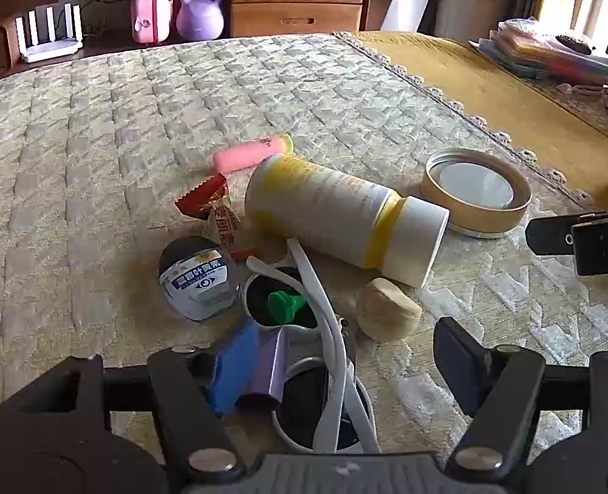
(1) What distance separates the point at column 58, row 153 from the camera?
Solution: about 32.5 centimeters
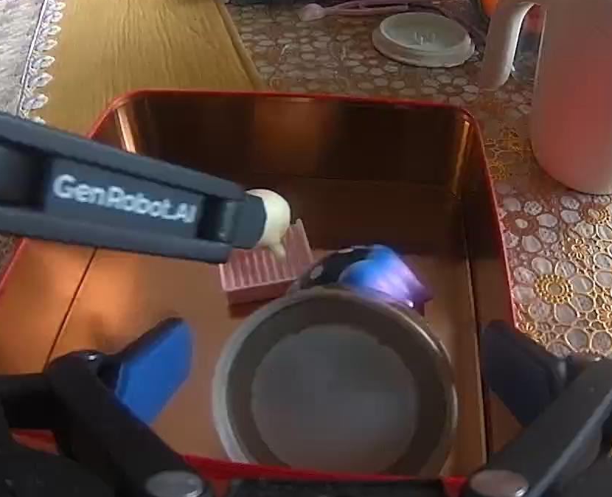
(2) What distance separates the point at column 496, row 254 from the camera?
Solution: about 19.5 centimeters
